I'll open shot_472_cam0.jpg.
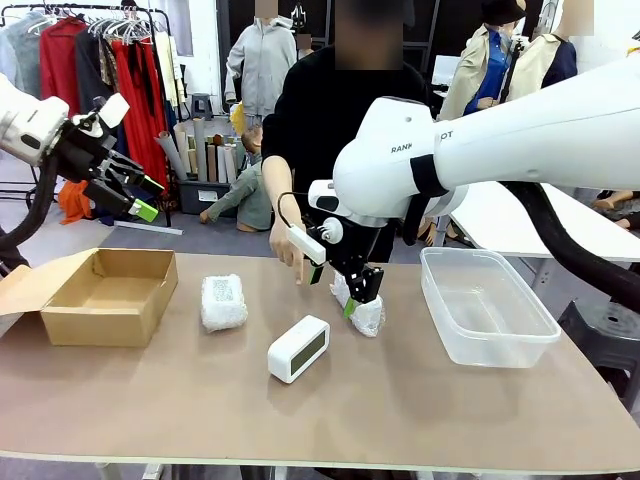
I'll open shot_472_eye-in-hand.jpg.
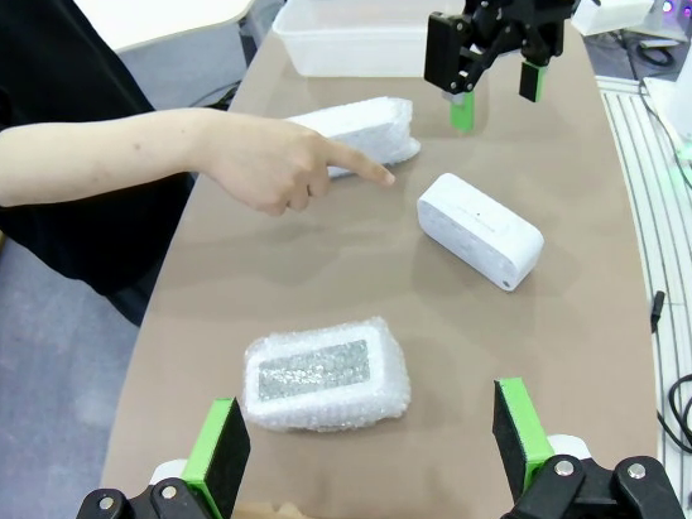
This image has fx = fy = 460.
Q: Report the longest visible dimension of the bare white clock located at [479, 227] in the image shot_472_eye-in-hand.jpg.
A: Approximately 13.7 centimeters.
